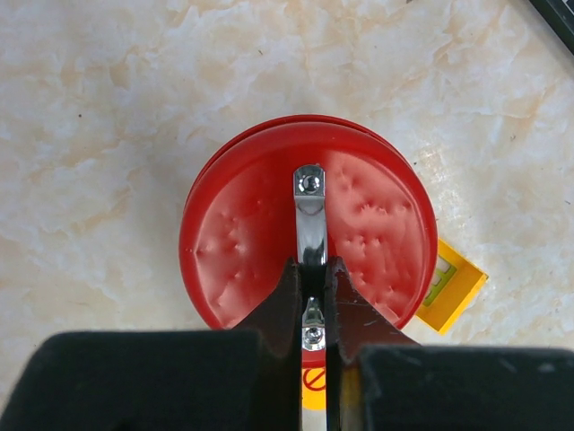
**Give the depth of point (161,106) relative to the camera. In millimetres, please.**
317 mm

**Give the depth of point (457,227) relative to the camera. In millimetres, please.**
337 mm

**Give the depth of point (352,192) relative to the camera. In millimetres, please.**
148 mm

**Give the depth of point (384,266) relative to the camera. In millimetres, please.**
156 mm

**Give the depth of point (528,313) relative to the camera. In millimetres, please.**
350 mm

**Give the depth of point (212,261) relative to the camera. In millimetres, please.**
149 mm

